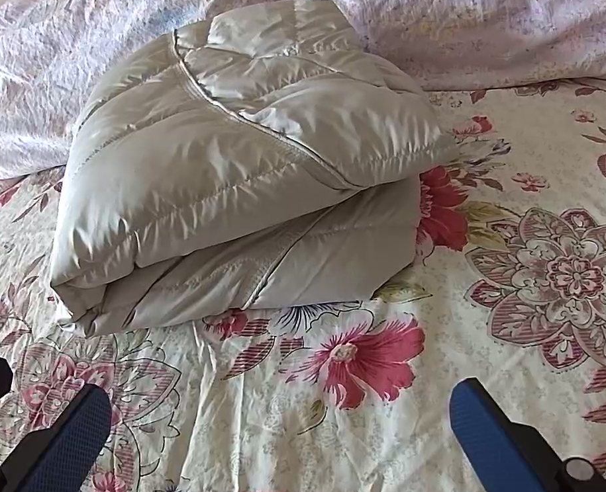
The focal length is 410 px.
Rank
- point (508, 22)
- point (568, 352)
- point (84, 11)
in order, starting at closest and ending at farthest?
1. point (568, 352)
2. point (508, 22)
3. point (84, 11)

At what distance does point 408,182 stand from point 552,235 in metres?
0.112

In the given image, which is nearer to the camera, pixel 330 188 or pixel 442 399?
pixel 442 399

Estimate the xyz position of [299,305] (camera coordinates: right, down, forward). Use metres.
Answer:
(-0.002, 0.037, 0.254)

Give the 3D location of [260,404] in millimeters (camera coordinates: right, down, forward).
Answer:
(-24, 91, 221)

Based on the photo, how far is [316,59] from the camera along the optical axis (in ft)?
0.903

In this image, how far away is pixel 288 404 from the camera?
21.7 cm

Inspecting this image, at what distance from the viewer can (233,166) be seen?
0.217m

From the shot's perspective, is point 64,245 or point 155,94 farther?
point 155,94

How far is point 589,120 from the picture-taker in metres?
0.322

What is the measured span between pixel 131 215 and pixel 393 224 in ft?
0.516

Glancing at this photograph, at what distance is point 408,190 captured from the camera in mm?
254

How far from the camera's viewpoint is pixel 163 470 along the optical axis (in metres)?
0.202

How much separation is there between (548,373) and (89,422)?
21.7 centimetres

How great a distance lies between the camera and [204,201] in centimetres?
21.5

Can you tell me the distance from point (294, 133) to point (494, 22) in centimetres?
32.1

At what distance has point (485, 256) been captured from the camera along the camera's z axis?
0.253m

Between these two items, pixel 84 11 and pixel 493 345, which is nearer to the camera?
pixel 493 345

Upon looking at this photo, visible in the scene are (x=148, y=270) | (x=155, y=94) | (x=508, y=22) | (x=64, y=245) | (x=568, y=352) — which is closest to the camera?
(x=568, y=352)

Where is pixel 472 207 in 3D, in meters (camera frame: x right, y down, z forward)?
(0.126, -0.029, 0.284)

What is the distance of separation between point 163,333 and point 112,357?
0.046 meters

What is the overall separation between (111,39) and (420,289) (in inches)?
19.25

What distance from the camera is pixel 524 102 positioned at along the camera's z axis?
1.186 feet
